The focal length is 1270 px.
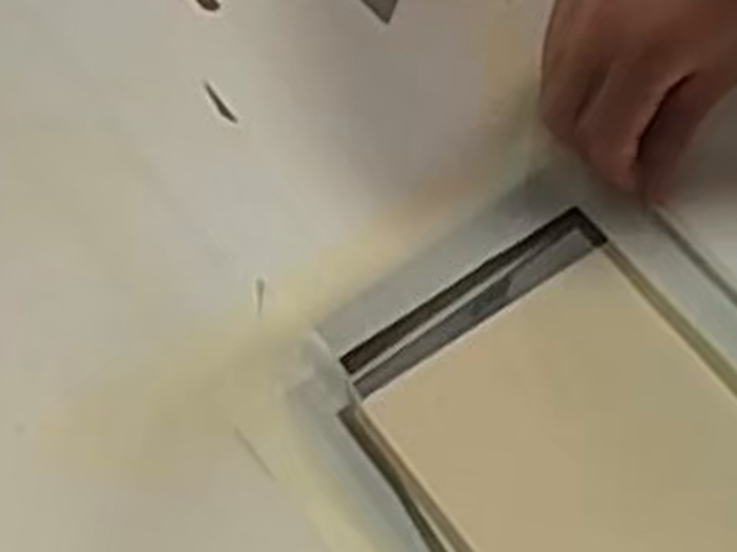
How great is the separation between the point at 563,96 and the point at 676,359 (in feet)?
0.403

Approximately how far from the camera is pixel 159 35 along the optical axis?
60.8 cm

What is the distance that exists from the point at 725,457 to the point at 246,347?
0.204 m

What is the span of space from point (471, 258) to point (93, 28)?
216 millimetres

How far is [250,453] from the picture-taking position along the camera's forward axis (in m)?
0.517

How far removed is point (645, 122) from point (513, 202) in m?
0.071

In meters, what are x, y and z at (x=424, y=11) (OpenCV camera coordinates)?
(0.027, -0.130, 0.619)

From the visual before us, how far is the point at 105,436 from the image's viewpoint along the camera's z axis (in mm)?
519

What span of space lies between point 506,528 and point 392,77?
217 mm

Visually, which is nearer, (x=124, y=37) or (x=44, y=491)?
(x=44, y=491)

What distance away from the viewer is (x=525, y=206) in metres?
0.571

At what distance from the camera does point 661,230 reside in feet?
1.850

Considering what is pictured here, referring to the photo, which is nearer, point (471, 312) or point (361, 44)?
point (471, 312)

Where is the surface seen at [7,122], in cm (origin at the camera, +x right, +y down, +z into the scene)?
(-16.4, -7.0, 57.7)

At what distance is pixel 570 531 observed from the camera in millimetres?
525

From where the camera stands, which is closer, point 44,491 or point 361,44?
point 44,491

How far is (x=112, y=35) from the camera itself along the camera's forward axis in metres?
0.606

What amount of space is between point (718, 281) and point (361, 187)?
0.163 m

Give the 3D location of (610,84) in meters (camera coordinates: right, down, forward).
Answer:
(0.103, -0.081, 0.536)

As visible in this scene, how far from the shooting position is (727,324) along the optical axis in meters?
0.550

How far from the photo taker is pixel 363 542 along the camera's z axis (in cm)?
50.5
